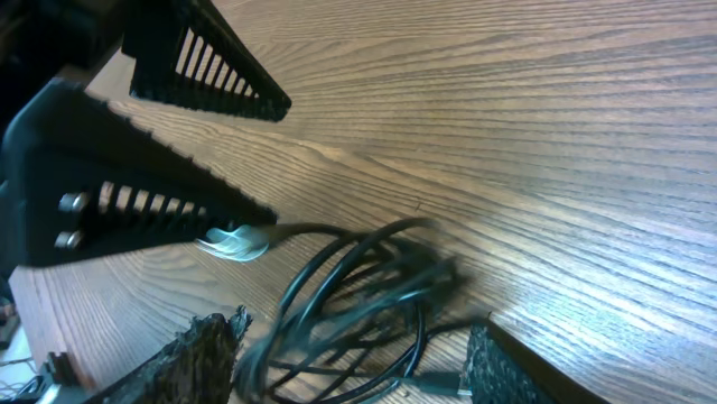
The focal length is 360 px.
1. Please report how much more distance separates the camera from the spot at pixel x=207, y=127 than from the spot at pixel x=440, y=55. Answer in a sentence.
Depth difference is 19 cm.
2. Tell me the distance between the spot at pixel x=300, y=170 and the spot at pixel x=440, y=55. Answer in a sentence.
I get 16 cm.
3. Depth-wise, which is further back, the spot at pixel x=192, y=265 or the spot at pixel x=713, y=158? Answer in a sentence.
The spot at pixel x=192, y=265 is the farther one.
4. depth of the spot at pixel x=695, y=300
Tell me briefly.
17 cm.
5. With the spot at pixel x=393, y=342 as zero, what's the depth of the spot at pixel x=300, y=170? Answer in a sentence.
The spot at pixel x=300, y=170 is 11 cm farther back.
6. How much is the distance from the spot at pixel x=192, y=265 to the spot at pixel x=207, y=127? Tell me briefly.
Close to 19 cm.
